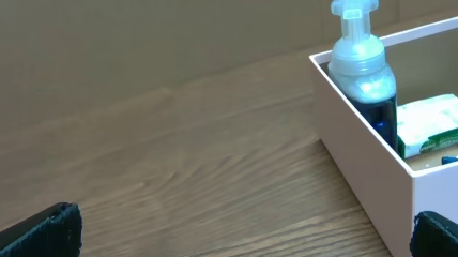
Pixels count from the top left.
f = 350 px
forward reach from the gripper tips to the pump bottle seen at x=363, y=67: 18.8 centimeters
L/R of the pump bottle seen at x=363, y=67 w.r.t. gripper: right
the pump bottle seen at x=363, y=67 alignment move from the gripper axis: 9.4 centimeters to the right; 2.5 centimeters down
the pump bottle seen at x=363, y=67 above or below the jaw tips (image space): above
